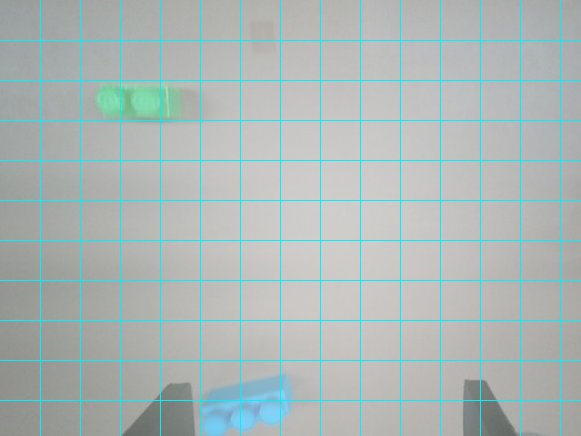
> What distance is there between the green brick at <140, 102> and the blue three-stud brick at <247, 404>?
13.2 inches
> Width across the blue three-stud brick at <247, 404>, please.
2.1 inches
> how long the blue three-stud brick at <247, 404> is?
3.9 inches
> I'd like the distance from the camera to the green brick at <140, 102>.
16.4 inches
